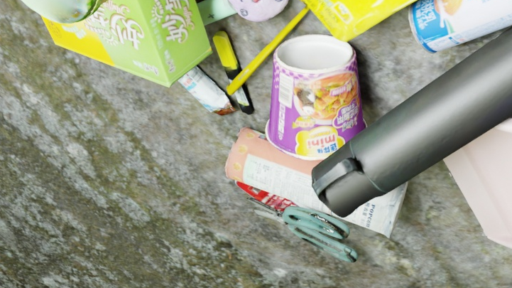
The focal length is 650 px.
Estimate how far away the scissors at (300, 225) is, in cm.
85.0
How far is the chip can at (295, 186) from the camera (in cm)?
79.5
